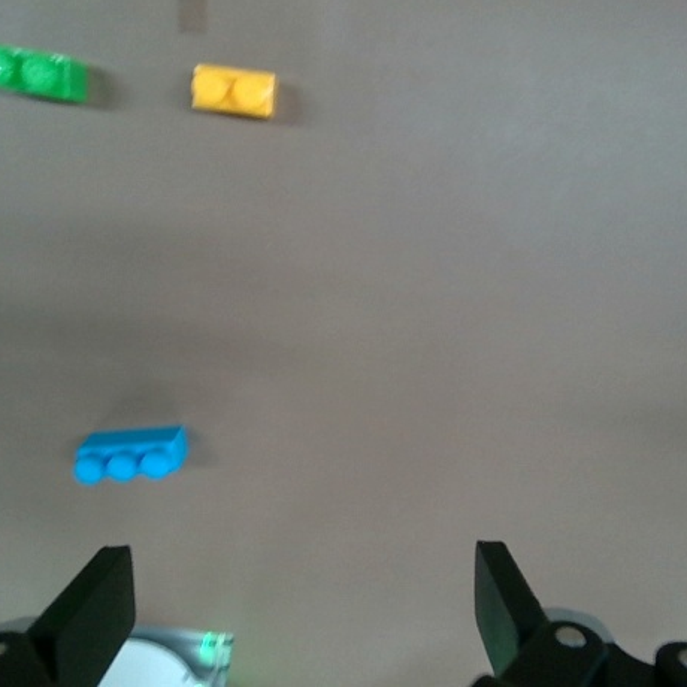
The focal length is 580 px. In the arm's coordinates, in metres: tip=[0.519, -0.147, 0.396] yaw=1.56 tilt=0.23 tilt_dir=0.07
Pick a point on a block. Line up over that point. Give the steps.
Block: at (230, 90)
Going straight down, the gripper lands at: (323, 268)
Error right in the picture ≈ -0.070 m
Error up in the picture ≈ 0.155 m
Picture right, in the arm's axes = (cos(yaw), sin(yaw)) = (cos(1.56), sin(1.56)) = (0.011, 1.000)
Picture up, in the arm's axes = (-sin(yaw), cos(yaw)) = (-1.000, 0.011)
Move = error right · picture right + error up · picture up = -0.070 · (0.011, 1.000) + 0.155 · (-1.000, 0.011) = (-0.156, -0.068) m
Target = tip + move = (0.519, -0.147) + (-0.156, -0.068) = (0.363, -0.215) m
Length of the move = √((-0.156)² + (-0.068)²) = 0.170 m
Lined up before moving (within 0.02 m)? 0.170 ≥ 0.02, so no
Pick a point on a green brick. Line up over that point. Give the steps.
Green brick: at (51, 75)
Going straight down, the gripper lands at: (323, 268)
Error right in the picture ≈ -0.207 m
Error up in the picture ≈ 0.169 m
Picture right, in the arm's axes = (cos(yaw), sin(yaw)) = (cos(1.56), sin(1.56)) = (0.011, 1.000)
Picture up, in the arm's axes = (-sin(yaw), cos(yaw)) = (-1.000, 0.011)
Move = error right · picture right + error up · picture up = -0.207 · (0.011, 1.000) + 0.169 · (-1.000, 0.011) = (-0.171, -0.205) m
Target = tip + move = (0.519, -0.147) + (-0.171, -0.205) = (0.348, -0.352) m
Length of the move = √((-0.171)² + (-0.205)²) = 0.267 m
Lined up before moving (within 0.02 m)? 0.267 ≥ 0.02, so no
